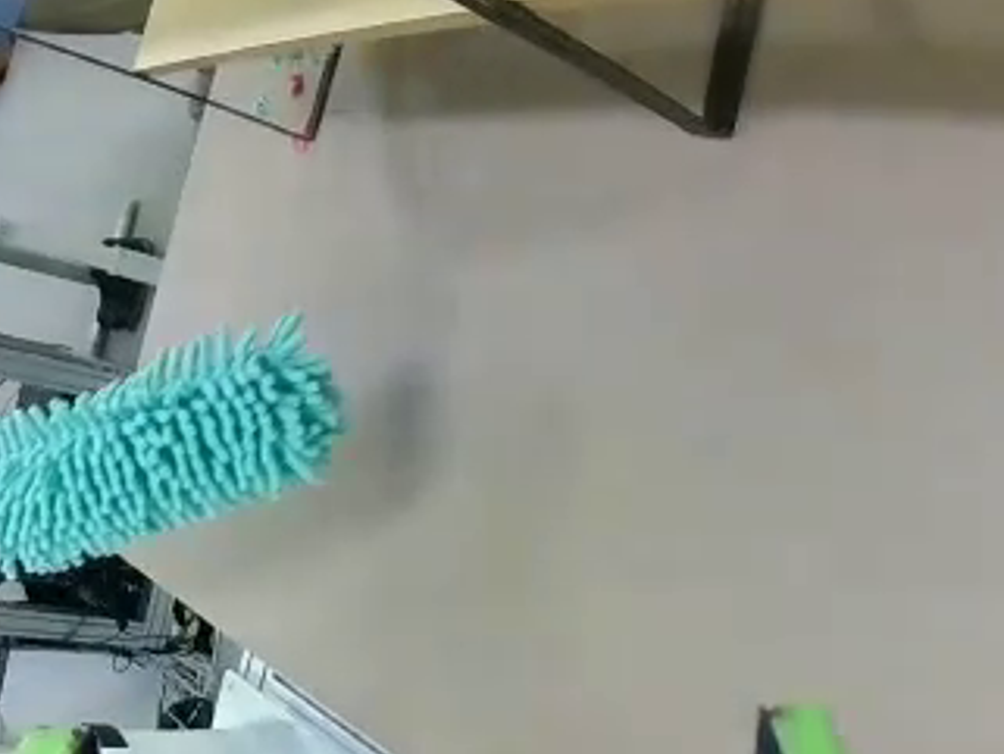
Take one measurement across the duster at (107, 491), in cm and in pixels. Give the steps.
True size ≈ 10.0 cm
Edge pixels: (75, 398), (126, 545)
Apparent size = sqrt((126 - 75)^2 + (545 - 398)^2) = 156 px
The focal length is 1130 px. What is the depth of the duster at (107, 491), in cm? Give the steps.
Distance from the camera = focal length * true size / apparent size = 1130 * 10.0 / 156 = 72.4 cm
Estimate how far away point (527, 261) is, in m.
0.659
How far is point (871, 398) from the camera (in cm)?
47.0
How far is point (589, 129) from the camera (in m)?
0.634
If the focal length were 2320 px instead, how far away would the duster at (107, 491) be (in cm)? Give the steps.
Distance from the camera = focal length * true size / apparent size = 2320 * 10.0 / 156 = 148.7 cm
